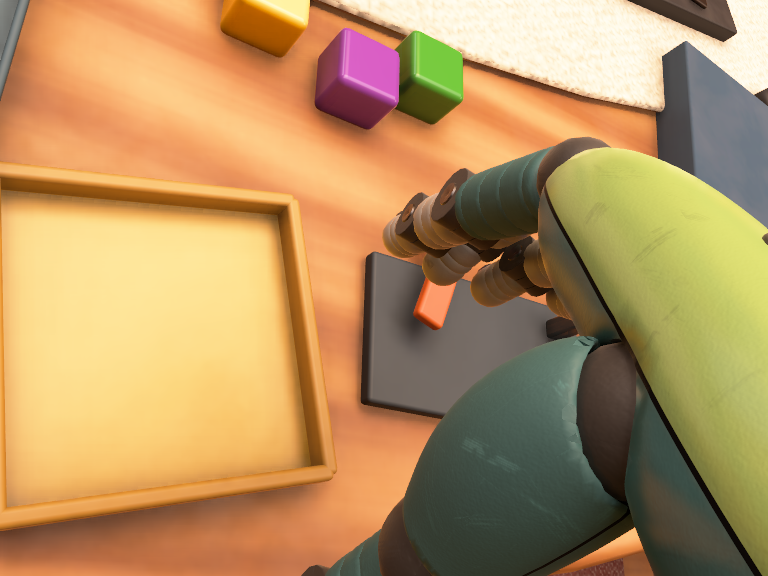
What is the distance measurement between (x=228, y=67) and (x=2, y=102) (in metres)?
0.098

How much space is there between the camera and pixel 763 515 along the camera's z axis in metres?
0.071

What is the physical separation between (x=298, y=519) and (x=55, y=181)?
149 mm

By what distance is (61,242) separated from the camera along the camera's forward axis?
0.814 feet

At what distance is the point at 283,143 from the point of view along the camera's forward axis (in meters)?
0.324

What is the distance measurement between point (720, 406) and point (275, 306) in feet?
0.730

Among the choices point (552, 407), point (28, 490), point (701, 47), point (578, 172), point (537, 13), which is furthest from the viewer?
point (701, 47)

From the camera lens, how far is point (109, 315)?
24.9cm

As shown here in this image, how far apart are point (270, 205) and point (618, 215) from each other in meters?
0.198

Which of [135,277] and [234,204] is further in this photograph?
[234,204]

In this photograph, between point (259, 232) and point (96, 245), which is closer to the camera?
point (96, 245)

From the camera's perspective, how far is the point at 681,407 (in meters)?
0.083

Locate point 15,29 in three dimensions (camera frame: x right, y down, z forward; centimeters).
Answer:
(-12.3, -8.6, 23.8)

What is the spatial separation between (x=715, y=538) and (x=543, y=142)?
384 millimetres

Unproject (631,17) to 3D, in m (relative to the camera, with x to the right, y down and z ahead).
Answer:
(0.186, -0.203, 0.537)

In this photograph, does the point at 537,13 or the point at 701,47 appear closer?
the point at 537,13

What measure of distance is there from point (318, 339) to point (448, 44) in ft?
0.686

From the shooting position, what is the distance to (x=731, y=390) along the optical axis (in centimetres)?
8.0

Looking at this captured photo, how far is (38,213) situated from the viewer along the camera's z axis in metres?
0.247

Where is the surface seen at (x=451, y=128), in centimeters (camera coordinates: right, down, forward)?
(3.7, -8.7, 39.2)

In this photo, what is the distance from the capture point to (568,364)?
0.324 feet

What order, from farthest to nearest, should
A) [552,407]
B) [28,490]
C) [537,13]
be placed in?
1. [537,13]
2. [28,490]
3. [552,407]

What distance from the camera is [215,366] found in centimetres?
26.5
